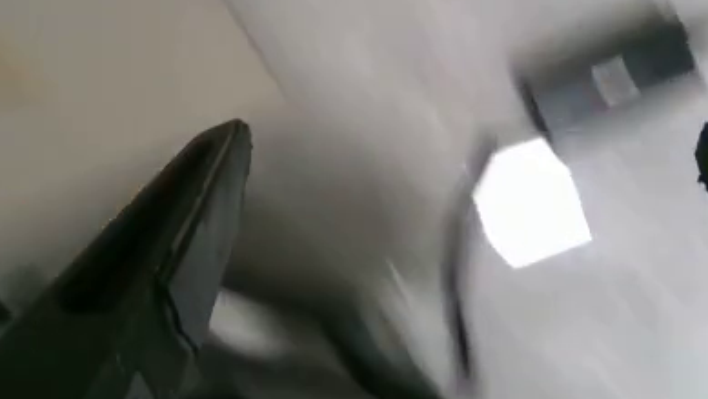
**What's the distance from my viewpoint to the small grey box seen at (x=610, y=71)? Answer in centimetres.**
65.2 cm

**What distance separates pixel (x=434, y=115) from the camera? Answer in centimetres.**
70.5 cm

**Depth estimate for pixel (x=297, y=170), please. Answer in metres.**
0.740 m

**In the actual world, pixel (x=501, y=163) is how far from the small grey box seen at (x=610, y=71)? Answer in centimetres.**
16.8 cm

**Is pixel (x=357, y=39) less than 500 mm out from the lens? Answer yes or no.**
no

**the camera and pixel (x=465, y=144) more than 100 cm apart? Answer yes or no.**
no

